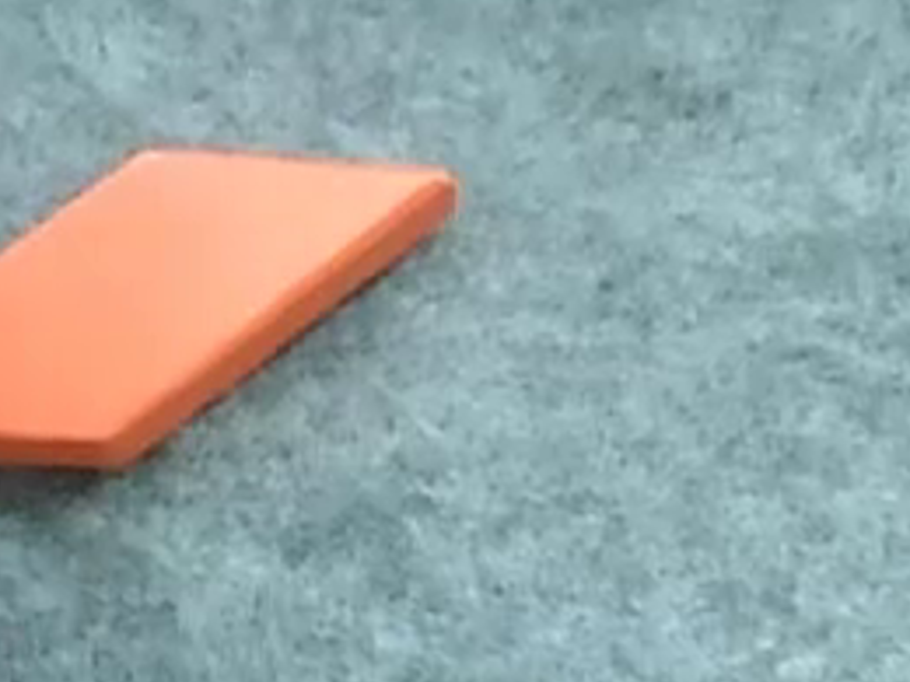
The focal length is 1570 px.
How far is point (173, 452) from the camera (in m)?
0.17
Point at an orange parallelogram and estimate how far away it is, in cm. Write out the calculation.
Position in the image: (117, 306)
Opposite edges: (54, 215), (197, 414)
Size in the image = sqrt((197 - 54)^2 + (414 - 215)^2) = 245 px
True size ≈ 2.7 cm
Distance = focal length * true size / size in the image = 1570 * 2.7 / 245 = 17.3 cm
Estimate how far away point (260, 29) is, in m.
0.19
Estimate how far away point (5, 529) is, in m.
0.17
